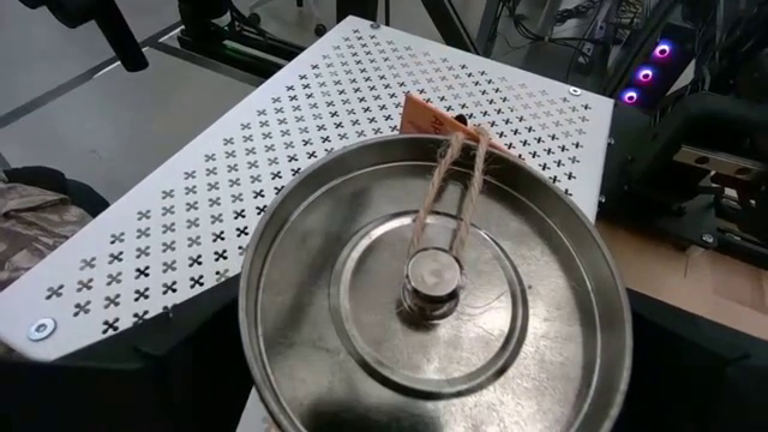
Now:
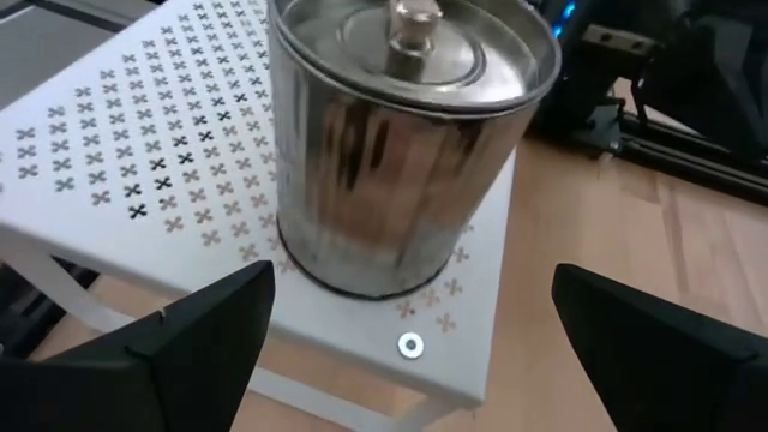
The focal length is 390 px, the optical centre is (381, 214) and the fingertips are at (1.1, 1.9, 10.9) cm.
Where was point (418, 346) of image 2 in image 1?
out of view
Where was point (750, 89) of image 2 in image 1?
out of view
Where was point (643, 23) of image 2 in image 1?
[754, 142]
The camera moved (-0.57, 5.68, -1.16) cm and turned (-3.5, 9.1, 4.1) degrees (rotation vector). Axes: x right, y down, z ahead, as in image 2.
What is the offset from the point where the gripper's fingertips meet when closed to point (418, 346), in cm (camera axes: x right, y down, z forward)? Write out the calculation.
Match in image 1: out of view, so can't triangulate
Depth by eye ≈ 13.8 cm
Right of the camera = (x − centre x) × depth ÷ focal length = (418 − 381) × 13.8 ÷ 390 = 1.3 cm
Down from the camera = (y − centre y) × depth ÷ focal length = (346 − 214) × 13.8 ÷ 390 = 4.7 cm
From the fingertips = (right, down, depth) − fingertips = (1.3, 4.7, 13.8) − (1.1, 1.9, 10.9) = (0.2, 2.8, 2.9) cm
Between the fingers? no
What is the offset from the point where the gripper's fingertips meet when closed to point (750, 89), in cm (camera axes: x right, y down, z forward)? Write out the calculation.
Match in image 1: out of view, so can't triangulate
Depth by eye ≈ 22.0 cm
Right of the camera ≈ 21.0 cm
Down from the camera ≈ -7.1 cm
From the fingertips = (right, down, depth) − fingertips = (21.0, -7.1, 22.0) − (1.1, 1.9, 10.9) = (19.9, -9.0, 11.1) cm
Between the fingers? no
